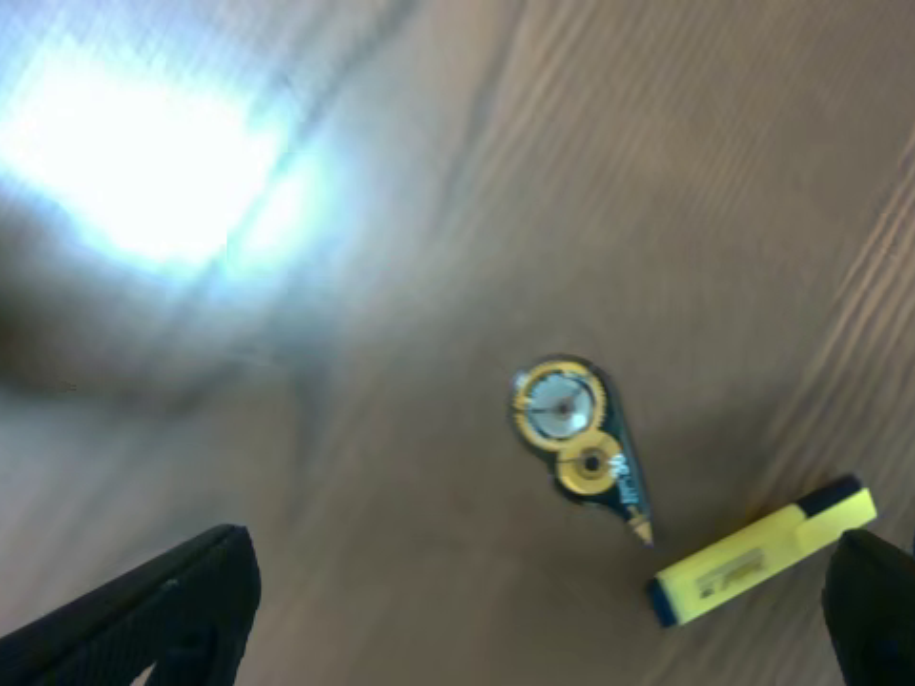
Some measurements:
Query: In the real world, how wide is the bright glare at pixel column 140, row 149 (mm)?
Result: 68 mm
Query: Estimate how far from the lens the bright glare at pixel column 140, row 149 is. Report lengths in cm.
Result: 24.7 cm
